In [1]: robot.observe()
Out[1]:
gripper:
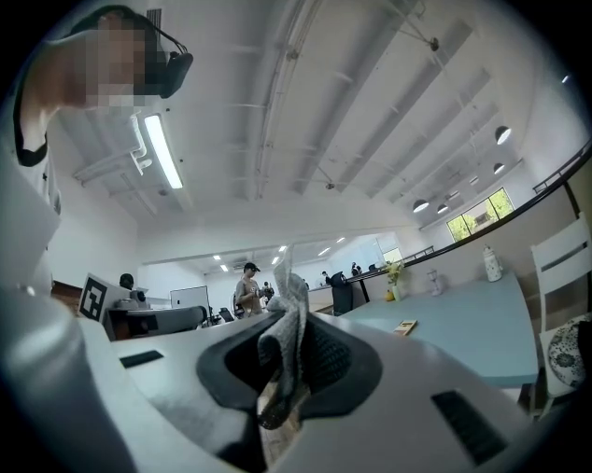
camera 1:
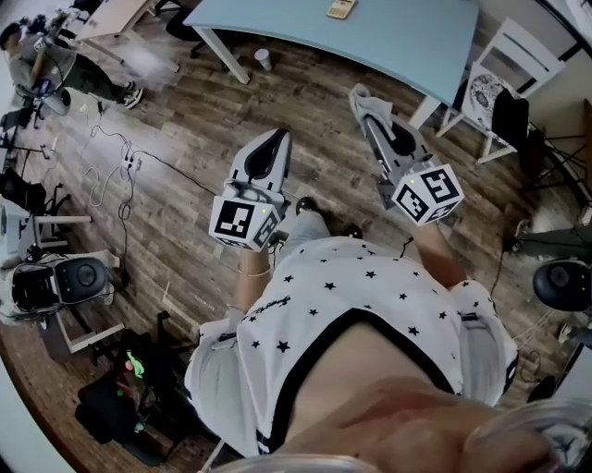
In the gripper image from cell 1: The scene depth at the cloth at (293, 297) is 0.09 m.
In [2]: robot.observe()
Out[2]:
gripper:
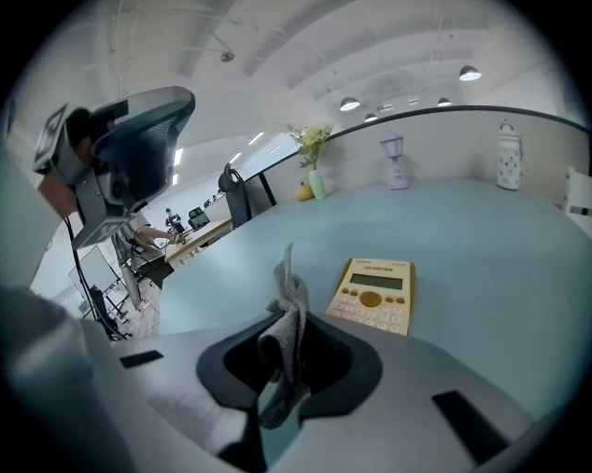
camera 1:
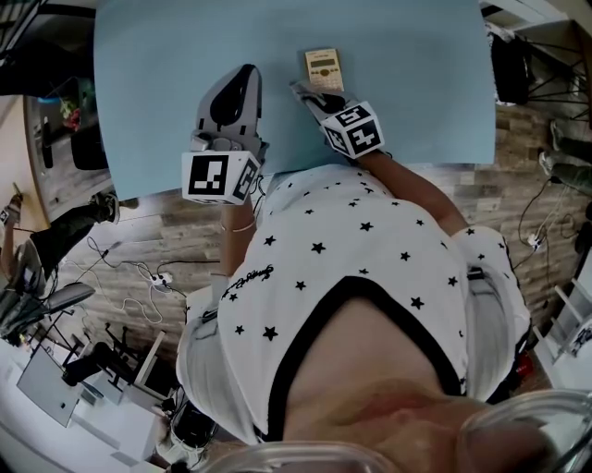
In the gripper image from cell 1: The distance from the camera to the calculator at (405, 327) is 0.45 m.
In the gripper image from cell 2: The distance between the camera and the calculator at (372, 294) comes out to 0.12 m.
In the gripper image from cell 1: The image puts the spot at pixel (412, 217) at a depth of 5.02 m.
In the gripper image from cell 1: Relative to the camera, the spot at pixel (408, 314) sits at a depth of 0.59 m.
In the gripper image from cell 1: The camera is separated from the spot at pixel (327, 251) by 5.21 m.
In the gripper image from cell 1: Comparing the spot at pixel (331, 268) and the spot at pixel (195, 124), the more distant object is the spot at pixel (331, 268).
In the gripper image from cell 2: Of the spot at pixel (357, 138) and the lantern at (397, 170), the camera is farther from the spot at pixel (357, 138).
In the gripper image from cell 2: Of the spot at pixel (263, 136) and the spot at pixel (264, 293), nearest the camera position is the spot at pixel (264, 293).
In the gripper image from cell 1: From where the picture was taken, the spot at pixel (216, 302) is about 4.93 m away.
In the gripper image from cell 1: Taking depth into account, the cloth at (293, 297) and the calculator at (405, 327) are 0.69 m apart.
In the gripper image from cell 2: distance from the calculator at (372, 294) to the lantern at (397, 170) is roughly 0.45 m
